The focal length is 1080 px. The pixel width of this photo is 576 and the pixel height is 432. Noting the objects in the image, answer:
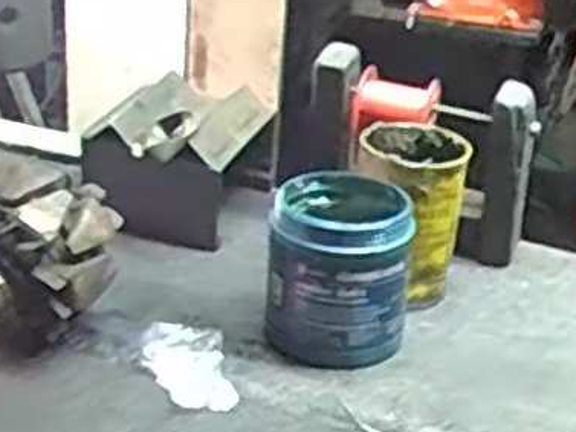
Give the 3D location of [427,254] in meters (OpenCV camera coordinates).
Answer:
(0.097, 0.027, 0.765)

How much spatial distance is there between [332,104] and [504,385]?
0.26 meters

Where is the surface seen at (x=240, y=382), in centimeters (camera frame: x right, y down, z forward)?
(-3.0, 10.7, 69.2)

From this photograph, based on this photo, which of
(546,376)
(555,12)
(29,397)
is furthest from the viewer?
(555,12)

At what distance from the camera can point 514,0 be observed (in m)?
1.08

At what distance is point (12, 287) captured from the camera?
26.19 inches

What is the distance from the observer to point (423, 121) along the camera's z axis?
82.1 cm

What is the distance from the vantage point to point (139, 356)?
2.288 feet

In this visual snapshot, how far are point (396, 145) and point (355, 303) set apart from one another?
15.7 centimetres

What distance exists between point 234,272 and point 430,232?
0.492ft

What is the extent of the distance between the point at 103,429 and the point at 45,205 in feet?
0.49

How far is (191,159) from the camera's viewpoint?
80.9 cm

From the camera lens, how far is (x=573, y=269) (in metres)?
0.86

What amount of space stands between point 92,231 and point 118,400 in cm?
10.8

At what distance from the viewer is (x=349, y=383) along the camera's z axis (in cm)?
69.8

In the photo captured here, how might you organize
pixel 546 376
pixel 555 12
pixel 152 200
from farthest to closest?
pixel 555 12 → pixel 152 200 → pixel 546 376

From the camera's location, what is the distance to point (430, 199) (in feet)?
2.44

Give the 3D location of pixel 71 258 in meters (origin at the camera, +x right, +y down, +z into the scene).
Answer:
(-0.136, 0.027, 0.671)

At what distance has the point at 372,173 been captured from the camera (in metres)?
0.75

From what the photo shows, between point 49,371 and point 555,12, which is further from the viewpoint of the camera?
point 555,12

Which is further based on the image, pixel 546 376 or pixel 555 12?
pixel 555 12

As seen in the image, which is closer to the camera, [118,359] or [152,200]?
[118,359]

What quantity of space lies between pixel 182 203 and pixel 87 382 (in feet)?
0.64
